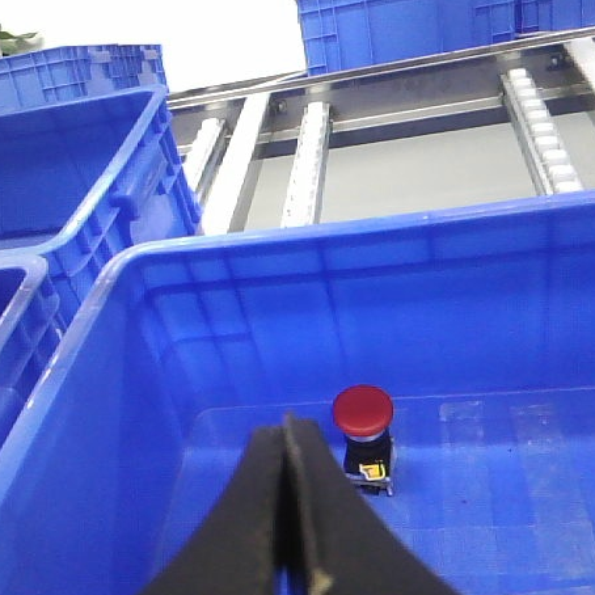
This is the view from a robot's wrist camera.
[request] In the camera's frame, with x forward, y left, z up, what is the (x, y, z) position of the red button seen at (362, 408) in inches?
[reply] (15.9, -2.2, -2.8)
